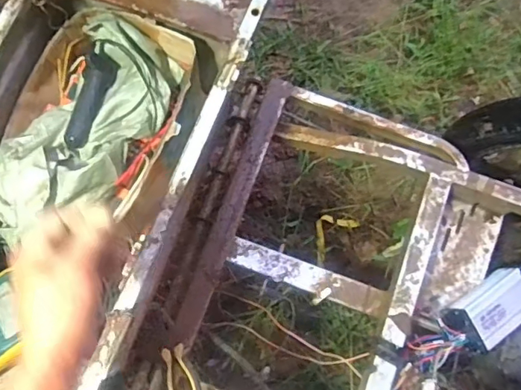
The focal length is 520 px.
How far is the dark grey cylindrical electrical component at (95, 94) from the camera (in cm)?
79.7
